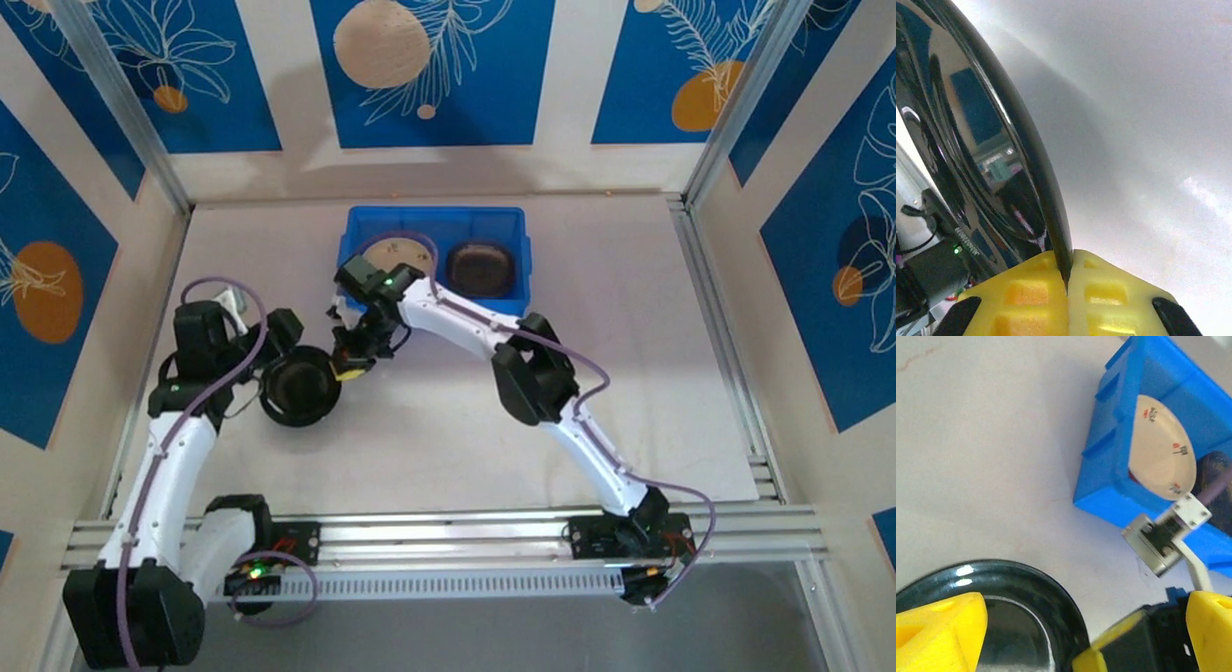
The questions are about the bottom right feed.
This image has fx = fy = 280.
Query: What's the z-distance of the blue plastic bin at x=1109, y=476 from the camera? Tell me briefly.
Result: The distance between the lens and the blue plastic bin at x=1109, y=476 is 23.6 cm.
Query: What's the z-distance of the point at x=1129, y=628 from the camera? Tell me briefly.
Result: The distance between the lens and the point at x=1129, y=628 is 17.3 cm.
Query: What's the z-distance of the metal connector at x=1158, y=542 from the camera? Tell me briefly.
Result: The distance between the lens and the metal connector at x=1158, y=542 is 17.3 cm.
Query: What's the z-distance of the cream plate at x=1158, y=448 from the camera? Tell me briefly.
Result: The distance between the lens and the cream plate at x=1158, y=448 is 38.1 cm.
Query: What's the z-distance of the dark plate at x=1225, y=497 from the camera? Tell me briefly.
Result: The distance between the lens and the dark plate at x=1225, y=497 is 45.1 cm.
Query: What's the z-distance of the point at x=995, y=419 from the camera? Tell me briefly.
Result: The distance between the lens and the point at x=995, y=419 is 29.3 cm.
